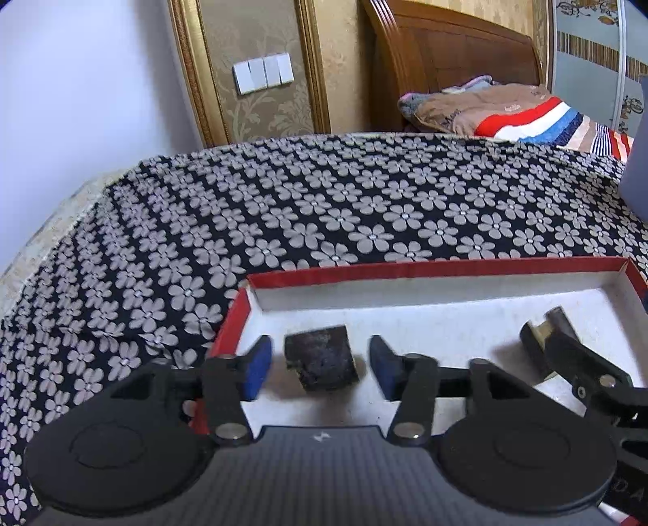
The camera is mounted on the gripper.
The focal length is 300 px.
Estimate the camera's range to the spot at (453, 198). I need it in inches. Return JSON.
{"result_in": 11.7}

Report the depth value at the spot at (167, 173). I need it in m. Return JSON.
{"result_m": 0.441}

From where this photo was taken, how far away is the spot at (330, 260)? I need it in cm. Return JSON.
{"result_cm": 25.1}

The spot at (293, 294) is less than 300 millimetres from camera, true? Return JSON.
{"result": true}

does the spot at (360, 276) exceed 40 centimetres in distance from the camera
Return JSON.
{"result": false}

